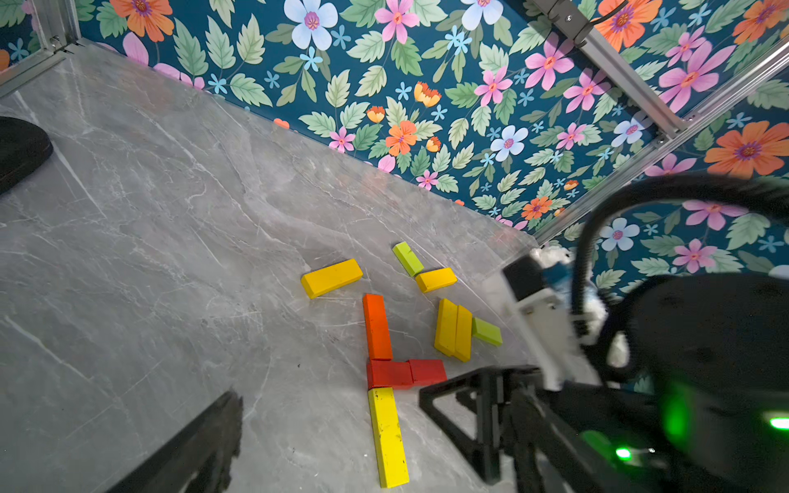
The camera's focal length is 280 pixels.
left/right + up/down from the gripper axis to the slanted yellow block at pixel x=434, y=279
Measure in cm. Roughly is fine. 10 cm to the right and 19 cm down.
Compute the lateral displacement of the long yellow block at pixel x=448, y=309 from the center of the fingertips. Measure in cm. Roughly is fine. 11 cm to the right.
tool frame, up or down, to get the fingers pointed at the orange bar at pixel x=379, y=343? Down.
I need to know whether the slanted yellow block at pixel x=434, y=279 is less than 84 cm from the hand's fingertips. Yes.
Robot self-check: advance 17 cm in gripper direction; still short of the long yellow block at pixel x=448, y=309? Yes.
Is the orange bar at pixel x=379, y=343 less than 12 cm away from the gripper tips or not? No.
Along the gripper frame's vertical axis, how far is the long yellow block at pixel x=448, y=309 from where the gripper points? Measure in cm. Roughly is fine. 21 cm down.
